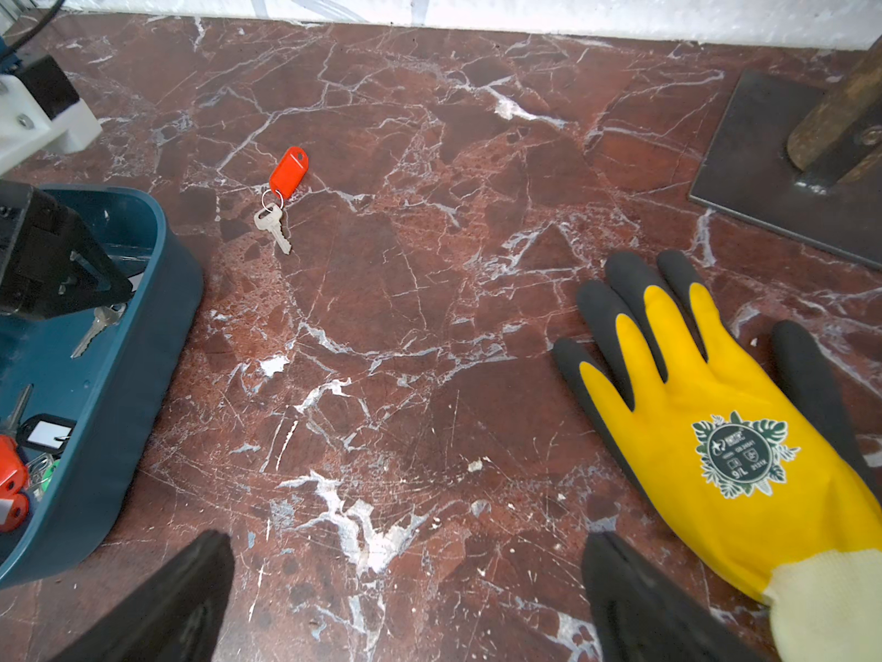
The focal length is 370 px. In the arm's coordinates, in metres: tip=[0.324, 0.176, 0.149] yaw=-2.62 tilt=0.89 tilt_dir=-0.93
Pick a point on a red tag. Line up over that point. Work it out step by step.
Red tag: at (288, 175)
Going straight down, the gripper lands at: (441, 527)
Error right in the image ~ -0.126 m
Error up in the image ~ 0.258 m
Image right, in the arm's axes = (cos(yaw), sin(yaw)) = (cos(-2.62), sin(-2.62)) = (-0.867, -0.498)
Image up, in the arm's axes = (-sin(yaw), cos(yaw)) = (0.498, -0.867)
Move = error right * image right + error up * image up = -0.126 * (-0.867, -0.498) + 0.258 * (0.498, -0.867) = (0.238, -0.161) m
Target = tip + move = (0.324, 0.176) + (0.238, -0.161) = (0.562, 0.015) m
Distance to move = sqrt(0.238**2 + (-0.161)**2) = 0.287 m
Lined up before the move (within 0.02 m)? 0.287 >= 0.02, so no
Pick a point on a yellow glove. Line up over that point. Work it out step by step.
Yellow glove: at (747, 481)
Going straight down, the gripper lands at: (441, 527)
Error right in the image ~ 0.159 m
Error up in the image ~ 0.023 m
Image right, in the arm's axes = (cos(yaw), sin(yaw)) = (cos(-2.62), sin(-2.62)) = (-0.867, -0.498)
Image up, in the arm's axes = (-sin(yaw), cos(yaw)) = (0.498, -0.867)
Move = error right * image right + error up * image up = 0.159 * (-0.867, -0.498) + 0.023 * (0.498, -0.867) = (-0.126, -0.099) m
Target = tip + move = (0.324, 0.176) + (-0.126, -0.099) = (0.198, 0.077) m
Distance to move = sqrt((-0.126)**2 + (-0.099)**2) = 0.160 m
Lined up before the move (within 0.02 m)? 0.160 >= 0.02, so no
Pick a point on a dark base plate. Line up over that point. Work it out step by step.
Dark base plate: at (835, 217)
Going straight down, the gripper lands at: (441, 527)
Error right in the image ~ 0.284 m
Error up in the image ~ 0.187 m
Image right, in the arm's axes = (cos(yaw), sin(yaw)) = (cos(-2.62), sin(-2.62)) = (-0.867, -0.498)
Image up, in the arm's axes = (-sin(yaw), cos(yaw)) = (0.498, -0.867)
Move = error right * image right + error up * image up = 0.284 * (-0.867, -0.498) + 0.187 * (0.498, -0.867) = (-0.153, -0.304) m
Target = tip + move = (0.324, 0.176) + (-0.153, -0.304) = (0.171, -0.128) m
Distance to move = sqrt((-0.153)**2 + (-0.304)**2) = 0.340 m
Lined up before the move (within 0.02 m)? 0.340 >= 0.02, so no
